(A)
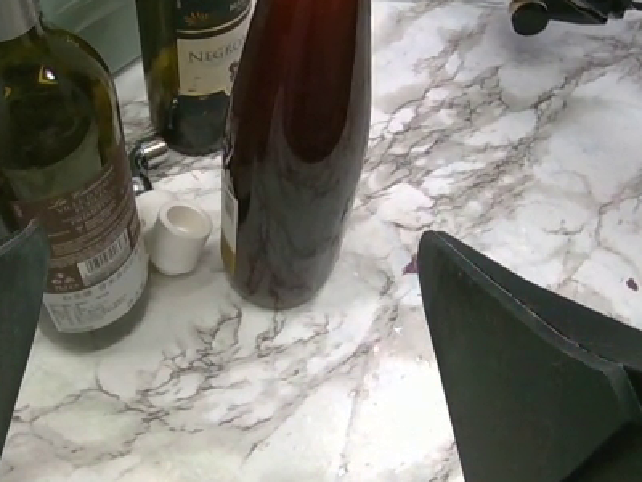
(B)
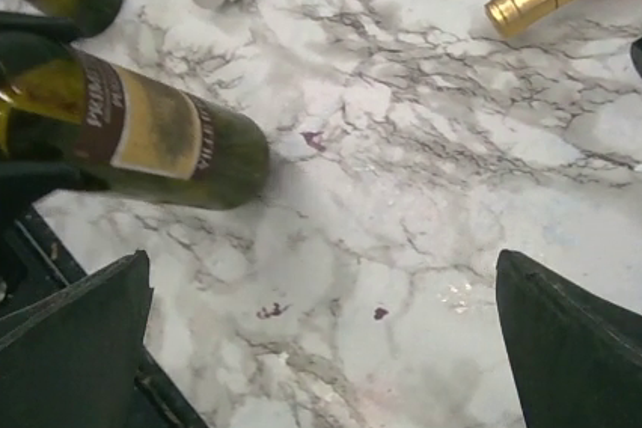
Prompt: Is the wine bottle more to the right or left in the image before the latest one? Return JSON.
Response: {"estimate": "left"}

